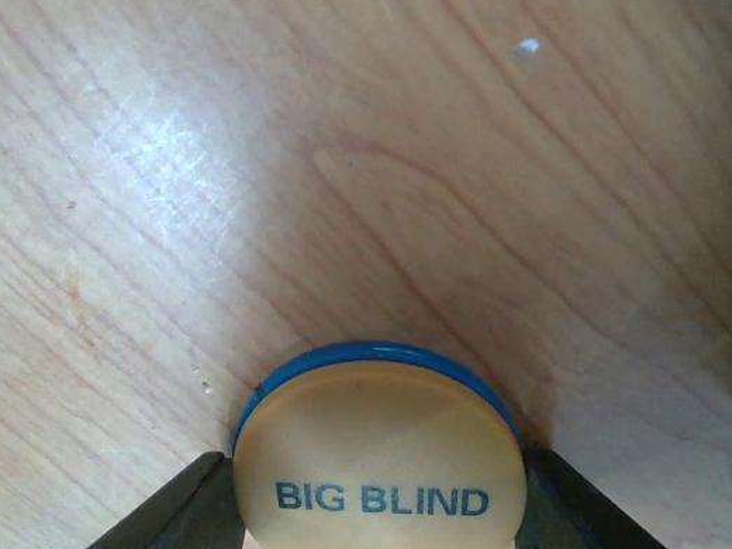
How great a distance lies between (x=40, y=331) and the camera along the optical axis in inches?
3.53

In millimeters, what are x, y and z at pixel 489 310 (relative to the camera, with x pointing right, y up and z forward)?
(18, -5, 82)

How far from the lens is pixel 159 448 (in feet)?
0.321

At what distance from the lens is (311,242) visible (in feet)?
0.262

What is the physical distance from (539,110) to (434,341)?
0.036 m

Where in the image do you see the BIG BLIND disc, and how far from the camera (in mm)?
(380, 461), 84 mm

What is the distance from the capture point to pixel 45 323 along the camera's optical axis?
3.50 inches

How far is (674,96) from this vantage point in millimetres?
68

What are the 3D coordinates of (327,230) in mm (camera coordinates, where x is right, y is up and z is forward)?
(-5, 6, 79)

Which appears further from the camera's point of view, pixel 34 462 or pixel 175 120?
pixel 34 462

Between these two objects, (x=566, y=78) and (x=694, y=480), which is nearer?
(x=566, y=78)

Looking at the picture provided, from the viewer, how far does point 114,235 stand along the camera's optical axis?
0.082m

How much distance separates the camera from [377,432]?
0.270ft

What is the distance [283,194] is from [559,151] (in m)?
0.037

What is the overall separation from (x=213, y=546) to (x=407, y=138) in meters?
0.062

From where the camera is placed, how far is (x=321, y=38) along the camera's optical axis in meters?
0.068

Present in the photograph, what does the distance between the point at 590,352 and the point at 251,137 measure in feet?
0.193
